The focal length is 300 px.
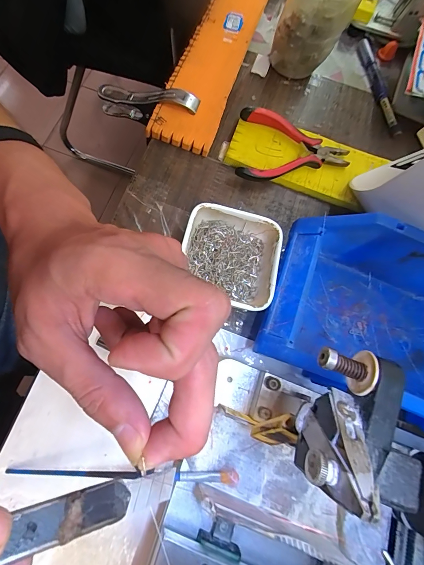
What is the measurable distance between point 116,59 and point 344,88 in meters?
0.529

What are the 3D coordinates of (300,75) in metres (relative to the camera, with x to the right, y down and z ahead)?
(0.101, -0.242, 0.338)

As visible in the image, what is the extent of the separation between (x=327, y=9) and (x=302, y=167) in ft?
0.462

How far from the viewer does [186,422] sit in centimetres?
11.1

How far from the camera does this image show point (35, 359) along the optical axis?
0.385 ft

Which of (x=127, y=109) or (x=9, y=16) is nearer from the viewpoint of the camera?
(x=127, y=109)

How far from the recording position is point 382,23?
36.3 centimetres

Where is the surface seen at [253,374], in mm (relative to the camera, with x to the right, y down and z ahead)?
(29, 69, 248)

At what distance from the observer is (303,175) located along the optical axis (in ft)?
0.999

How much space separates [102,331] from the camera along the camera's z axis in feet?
0.458

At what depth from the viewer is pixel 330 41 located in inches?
11.74

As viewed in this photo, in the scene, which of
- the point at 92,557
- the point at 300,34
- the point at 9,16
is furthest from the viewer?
the point at 9,16

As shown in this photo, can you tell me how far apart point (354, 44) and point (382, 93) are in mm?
78

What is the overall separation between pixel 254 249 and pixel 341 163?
0.133 metres

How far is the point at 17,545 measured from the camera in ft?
0.295

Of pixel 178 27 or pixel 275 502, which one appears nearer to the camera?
pixel 275 502

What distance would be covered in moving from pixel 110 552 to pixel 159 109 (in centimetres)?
37.3

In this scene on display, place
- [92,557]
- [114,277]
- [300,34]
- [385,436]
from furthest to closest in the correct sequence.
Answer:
[300,34], [92,557], [385,436], [114,277]

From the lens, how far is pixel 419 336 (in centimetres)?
29.8

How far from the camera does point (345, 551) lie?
0.722ft

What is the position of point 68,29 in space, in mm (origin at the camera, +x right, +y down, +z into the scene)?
(-301, -527, 535)

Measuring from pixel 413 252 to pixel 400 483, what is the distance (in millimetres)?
159
